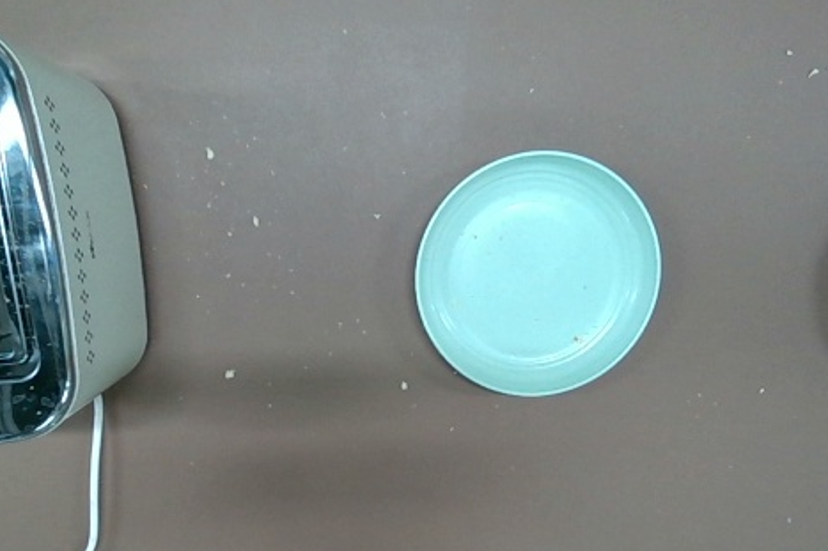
> Tell me if the blue plate at (x=538, y=275) would slide into a 0.15 meters opening without touching the sides. (yes/no)
No.
> Camera-to-blue plate at (x=538, y=275) range (metres)? A rough figure will do.
0.57 meters.
